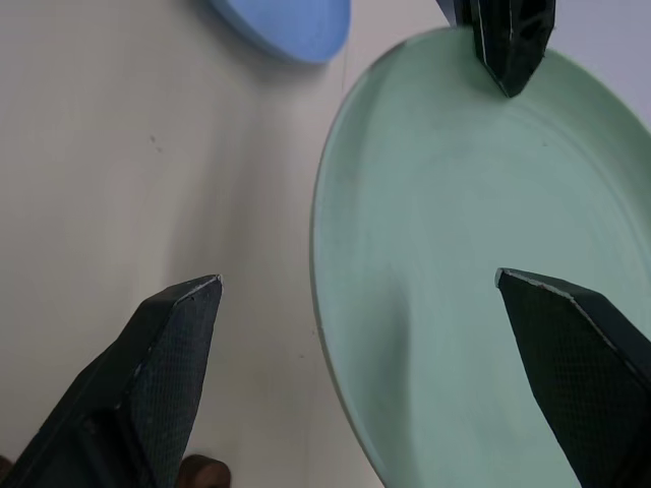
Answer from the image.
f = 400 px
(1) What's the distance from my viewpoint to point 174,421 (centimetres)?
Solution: 7.2 cm
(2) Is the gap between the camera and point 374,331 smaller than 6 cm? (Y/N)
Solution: N
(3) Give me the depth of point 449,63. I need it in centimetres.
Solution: 15.8 cm
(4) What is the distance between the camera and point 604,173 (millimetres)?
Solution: 193 mm
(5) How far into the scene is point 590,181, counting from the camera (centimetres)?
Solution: 19.2 cm
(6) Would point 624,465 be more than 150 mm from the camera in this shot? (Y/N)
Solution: N
